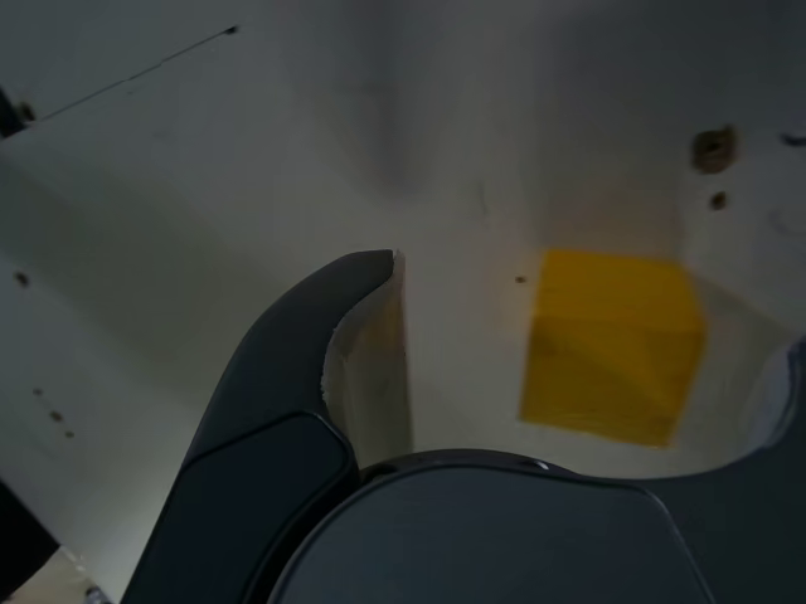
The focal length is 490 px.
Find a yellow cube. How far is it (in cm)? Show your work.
Pixel: (612, 344)
Endpoints: (531, 333), (700, 359)
Size in pixels = √((700 − 531)² + (359 − 333)²) = 171 px
Real size ≈ 3.8 cm
Depth = focal length × real size ÷ size in pixels = 490 × 3.8 ÷ 171 = 10.9 cm
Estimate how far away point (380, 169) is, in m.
0.163
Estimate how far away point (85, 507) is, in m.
0.394
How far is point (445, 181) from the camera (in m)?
0.157
